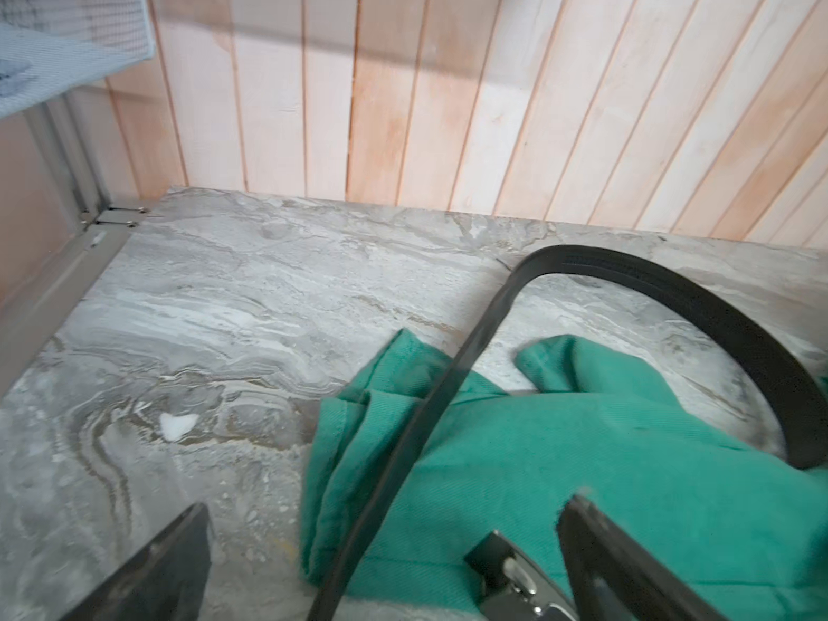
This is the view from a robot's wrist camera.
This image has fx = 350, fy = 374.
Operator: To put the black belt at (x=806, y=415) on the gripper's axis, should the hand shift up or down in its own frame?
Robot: down
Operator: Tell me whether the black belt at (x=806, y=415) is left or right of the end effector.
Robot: right
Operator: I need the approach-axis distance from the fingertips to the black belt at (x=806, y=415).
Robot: about 14.1 cm
